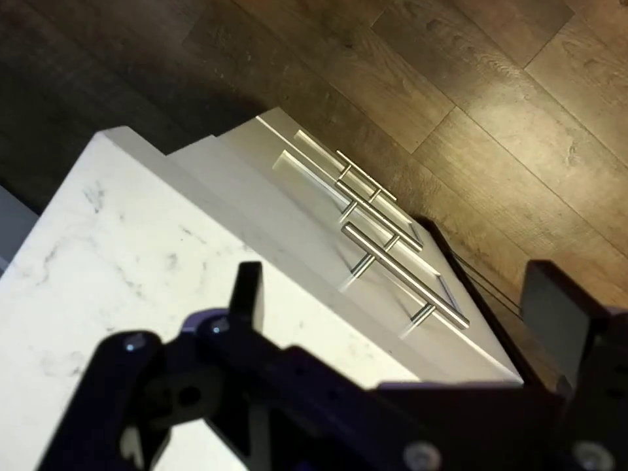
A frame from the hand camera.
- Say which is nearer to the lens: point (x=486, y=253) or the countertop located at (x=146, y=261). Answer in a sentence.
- That would be the countertop located at (x=146, y=261).
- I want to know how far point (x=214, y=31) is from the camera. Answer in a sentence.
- It's roughly 109.2 cm from the lens.
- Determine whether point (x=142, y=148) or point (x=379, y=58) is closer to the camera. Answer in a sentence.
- I'd say point (x=142, y=148).
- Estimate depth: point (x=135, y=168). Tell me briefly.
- About 27.7 cm.
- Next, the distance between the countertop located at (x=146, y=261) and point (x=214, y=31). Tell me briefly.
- Straight line: 94.1 cm.
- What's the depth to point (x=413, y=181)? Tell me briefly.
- 119.1 cm.
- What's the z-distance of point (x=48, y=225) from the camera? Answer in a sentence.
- I'd estimate 29.0 cm.
